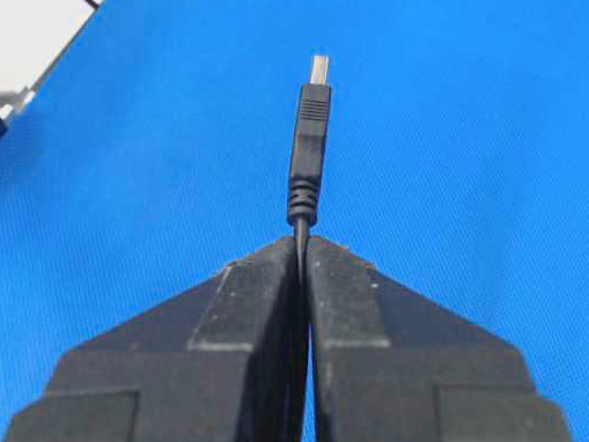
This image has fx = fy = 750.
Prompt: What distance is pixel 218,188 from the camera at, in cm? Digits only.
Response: 26.1

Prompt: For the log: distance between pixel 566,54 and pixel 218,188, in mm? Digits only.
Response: 149

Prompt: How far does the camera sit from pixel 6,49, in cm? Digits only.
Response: 29.3

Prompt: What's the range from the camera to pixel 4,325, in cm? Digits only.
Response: 23.4

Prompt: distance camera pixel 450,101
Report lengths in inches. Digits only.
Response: 11.1

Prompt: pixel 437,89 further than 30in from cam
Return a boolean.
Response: False

